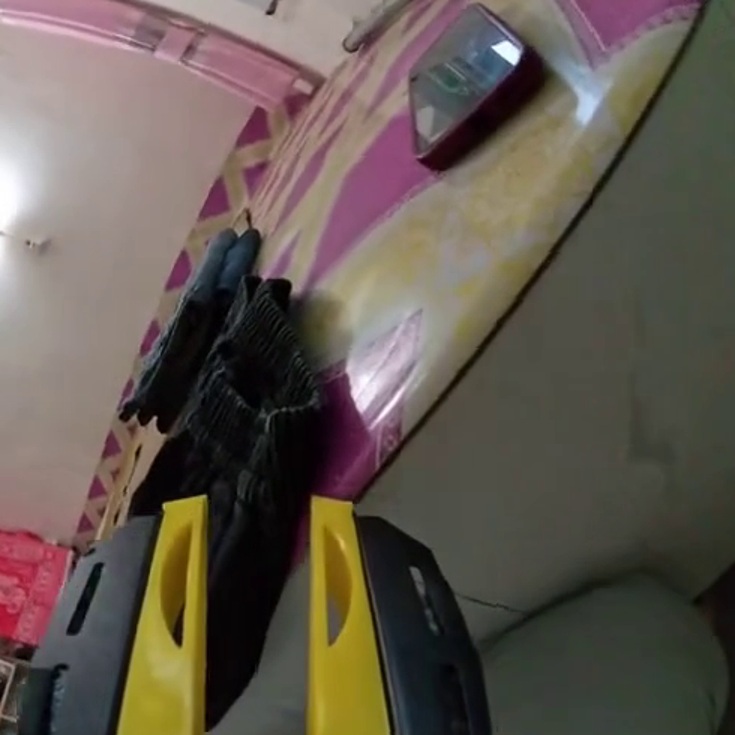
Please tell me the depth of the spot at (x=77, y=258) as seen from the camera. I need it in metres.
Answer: Looks like 2.07 m.
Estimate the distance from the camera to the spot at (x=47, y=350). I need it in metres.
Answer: Close to 2.21 m.
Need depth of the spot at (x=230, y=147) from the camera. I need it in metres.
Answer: It's about 2.11 m away.
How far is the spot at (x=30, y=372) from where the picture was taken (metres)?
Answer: I'd say 2.22 m.
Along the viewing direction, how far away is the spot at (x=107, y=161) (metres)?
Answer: That's 1.93 m.
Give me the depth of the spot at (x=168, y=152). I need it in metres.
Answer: The depth is 2.02 m.
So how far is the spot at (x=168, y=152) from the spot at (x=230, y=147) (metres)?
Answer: The distance is about 0.32 m.
